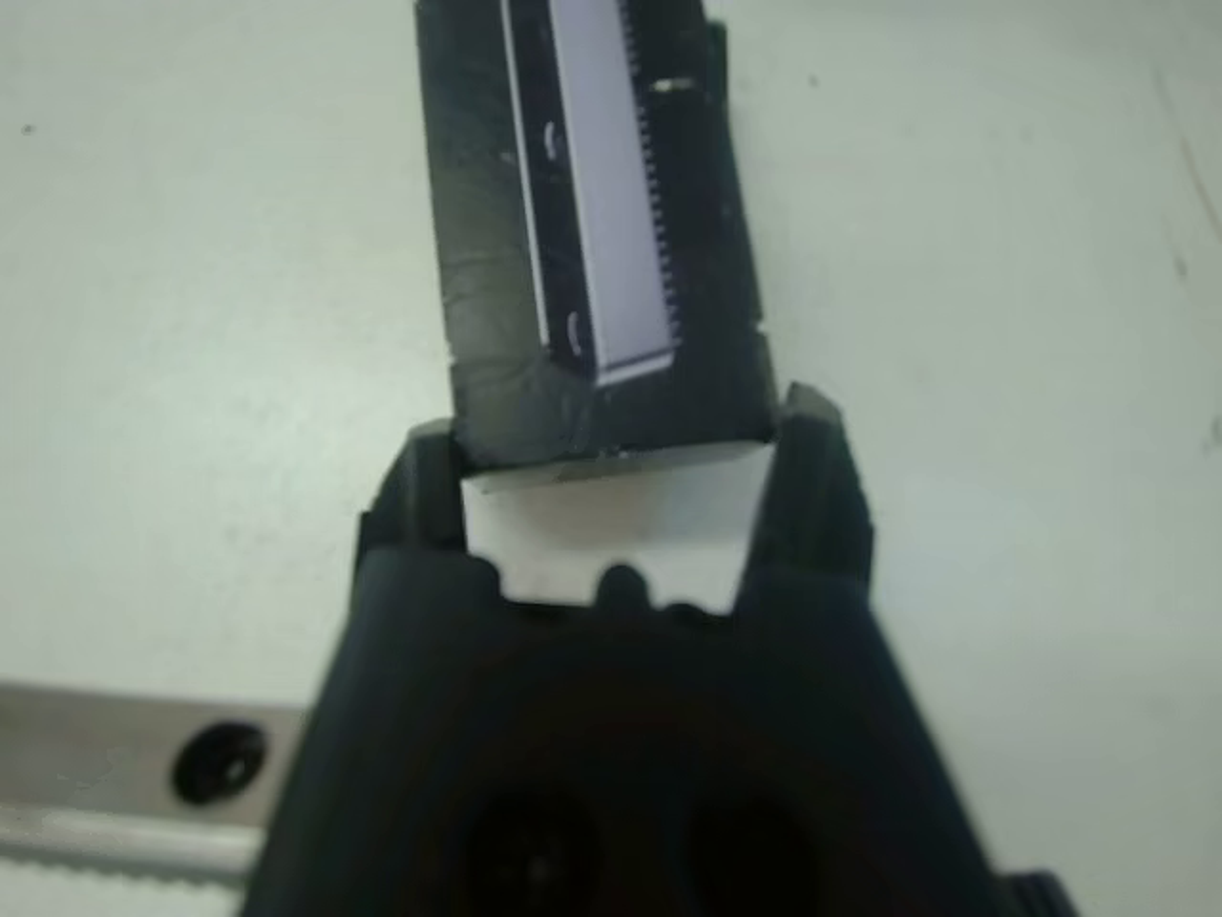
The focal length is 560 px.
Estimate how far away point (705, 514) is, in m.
0.146
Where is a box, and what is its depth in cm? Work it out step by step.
Location: (608, 348)
Edge pixels: (439, 244), (743, 214)
Size in the image = √((743 - 439)² + (244 - 214)²) = 305 px
Actual size ≈ 5.8 cm
Distance = focal length × actual size / size in the image = 560 × 5.8 / 305 = 10.6 cm
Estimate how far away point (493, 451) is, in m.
0.099
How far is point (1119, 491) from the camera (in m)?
0.150
